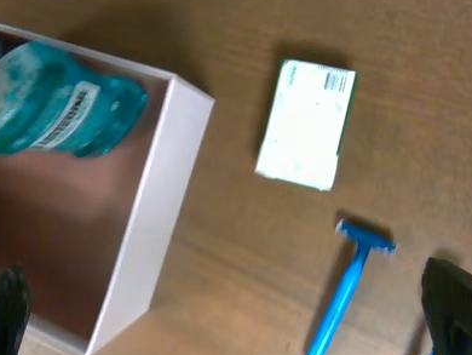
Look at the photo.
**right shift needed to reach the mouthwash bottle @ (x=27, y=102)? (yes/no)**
no

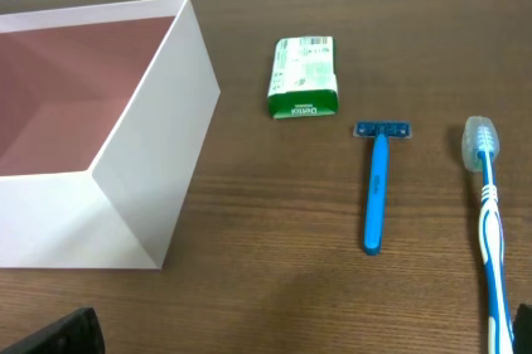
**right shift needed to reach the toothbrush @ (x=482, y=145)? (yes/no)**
yes

